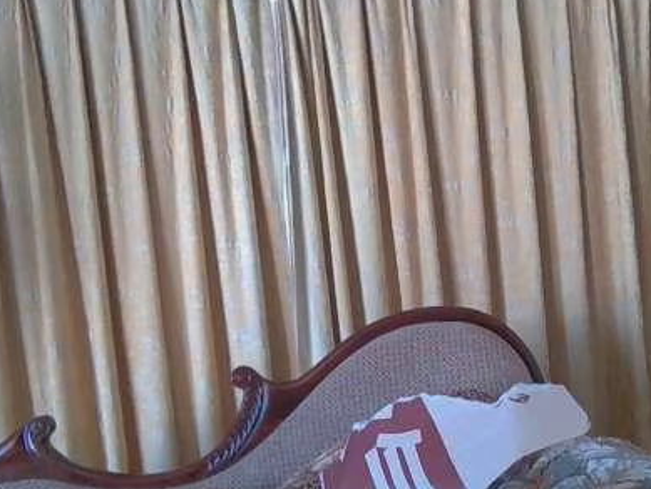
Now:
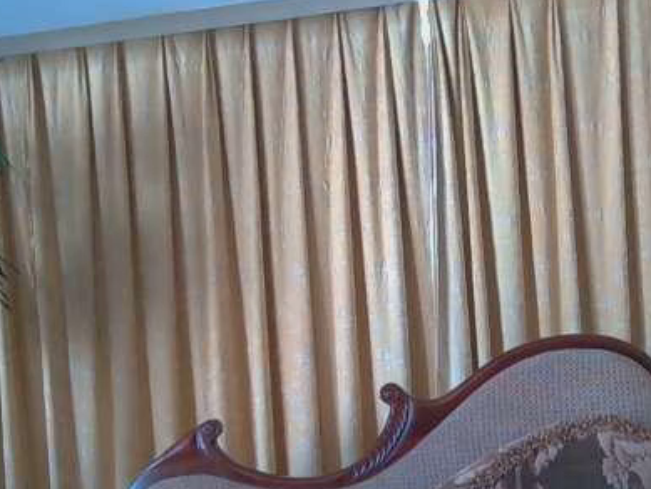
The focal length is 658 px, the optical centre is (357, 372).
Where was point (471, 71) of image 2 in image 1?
[321, 31]
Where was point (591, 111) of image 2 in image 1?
[445, 78]
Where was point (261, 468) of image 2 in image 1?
[111, 466]
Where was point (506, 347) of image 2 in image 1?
[367, 323]
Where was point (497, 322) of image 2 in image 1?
[359, 298]
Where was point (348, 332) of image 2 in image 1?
[201, 313]
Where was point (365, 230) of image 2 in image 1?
[214, 201]
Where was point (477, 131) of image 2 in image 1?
[330, 96]
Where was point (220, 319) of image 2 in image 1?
[54, 302]
